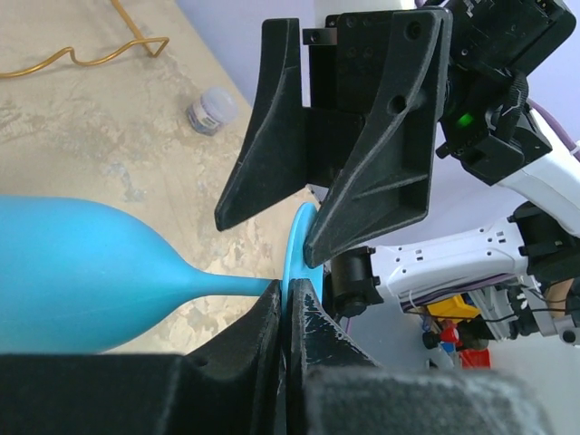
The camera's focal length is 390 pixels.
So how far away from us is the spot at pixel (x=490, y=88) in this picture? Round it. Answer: around 26 centimetres
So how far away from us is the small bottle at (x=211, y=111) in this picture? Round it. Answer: around 60 centimetres
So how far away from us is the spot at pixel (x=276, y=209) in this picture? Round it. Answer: around 70 centimetres
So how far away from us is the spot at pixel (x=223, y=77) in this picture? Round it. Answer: around 74 centimetres
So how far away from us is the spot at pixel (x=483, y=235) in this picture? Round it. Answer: around 49 centimetres
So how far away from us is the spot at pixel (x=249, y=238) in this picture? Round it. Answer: around 61 centimetres
